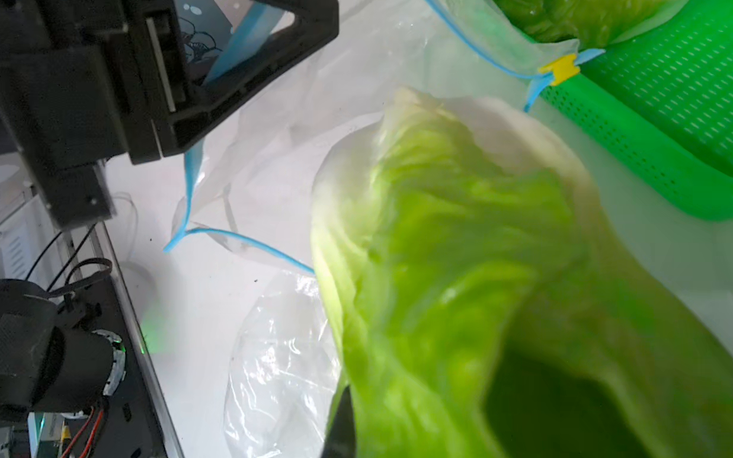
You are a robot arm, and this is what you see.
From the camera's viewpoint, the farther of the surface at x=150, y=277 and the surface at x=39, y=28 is the surface at x=150, y=277.
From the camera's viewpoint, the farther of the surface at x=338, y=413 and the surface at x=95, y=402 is the surface at x=95, y=402.
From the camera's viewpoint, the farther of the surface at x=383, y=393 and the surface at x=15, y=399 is the surface at x=15, y=399.
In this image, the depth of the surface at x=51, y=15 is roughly 0.081 m.
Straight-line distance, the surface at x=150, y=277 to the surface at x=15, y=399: 0.156 m.
